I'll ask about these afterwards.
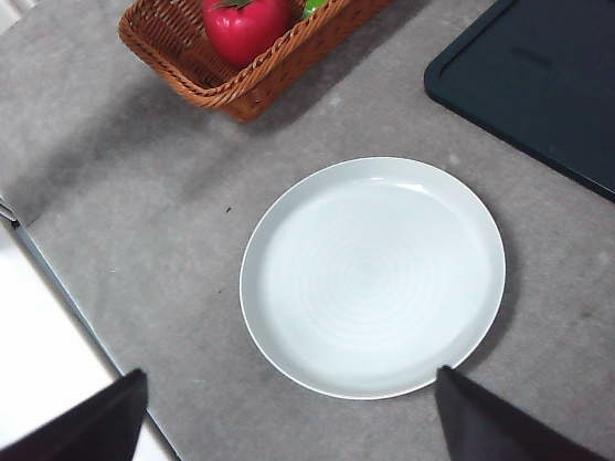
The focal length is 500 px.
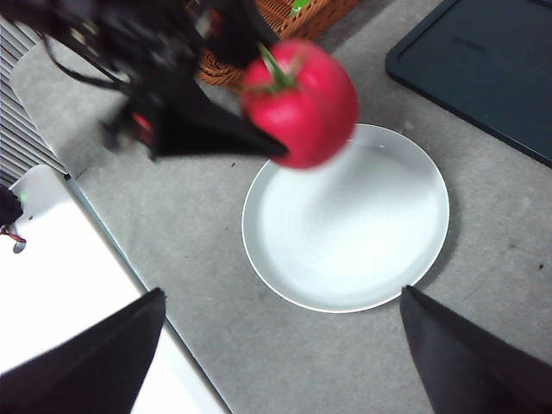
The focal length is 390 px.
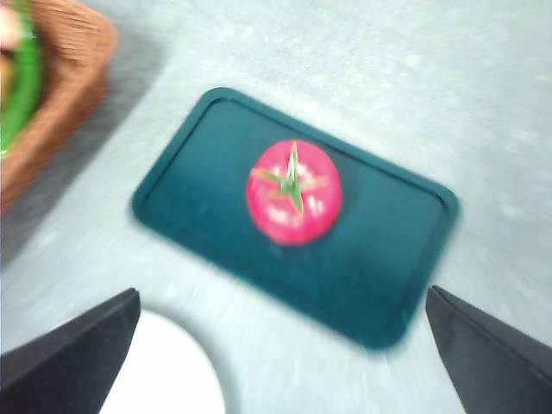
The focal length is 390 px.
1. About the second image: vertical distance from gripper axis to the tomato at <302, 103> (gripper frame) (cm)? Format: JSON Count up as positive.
{"up_cm": 4.7}
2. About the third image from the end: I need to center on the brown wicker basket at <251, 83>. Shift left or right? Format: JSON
{"answer": "left"}
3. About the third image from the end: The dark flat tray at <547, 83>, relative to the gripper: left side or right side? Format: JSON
{"answer": "right"}
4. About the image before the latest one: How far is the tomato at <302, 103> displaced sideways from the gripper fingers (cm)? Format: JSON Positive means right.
{"right_cm": 1.0}
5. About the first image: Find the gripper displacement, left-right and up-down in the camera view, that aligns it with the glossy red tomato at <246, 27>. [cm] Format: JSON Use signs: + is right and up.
{"right_cm": -3.9, "up_cm": 10.7}
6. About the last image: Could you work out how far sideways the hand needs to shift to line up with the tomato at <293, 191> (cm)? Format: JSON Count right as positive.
{"right_cm": 0.7}
